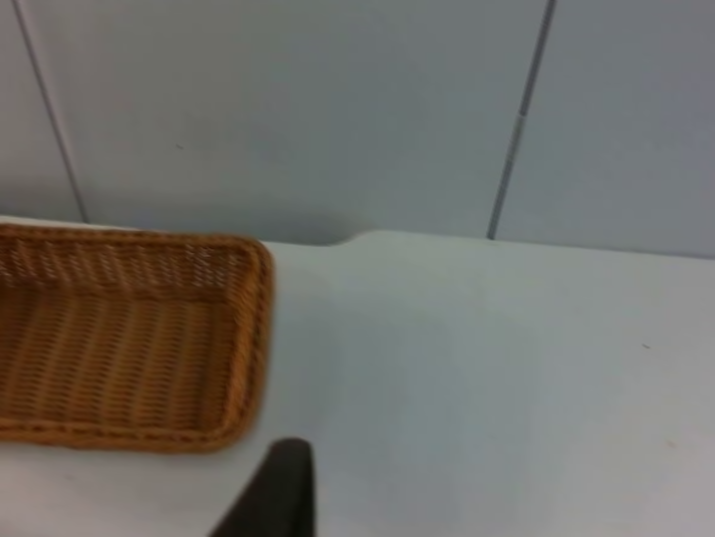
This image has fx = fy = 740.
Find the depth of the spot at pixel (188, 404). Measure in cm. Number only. 56.4
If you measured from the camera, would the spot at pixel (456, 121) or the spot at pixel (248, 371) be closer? spot at pixel (248, 371)
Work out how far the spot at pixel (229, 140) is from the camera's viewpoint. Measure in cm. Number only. 66.3
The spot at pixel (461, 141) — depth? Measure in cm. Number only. 63.7
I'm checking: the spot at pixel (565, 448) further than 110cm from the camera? No
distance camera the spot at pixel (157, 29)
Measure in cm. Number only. 58.7
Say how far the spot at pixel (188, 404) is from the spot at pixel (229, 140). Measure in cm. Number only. 23.9
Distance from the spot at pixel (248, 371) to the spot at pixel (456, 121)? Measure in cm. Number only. 26.7
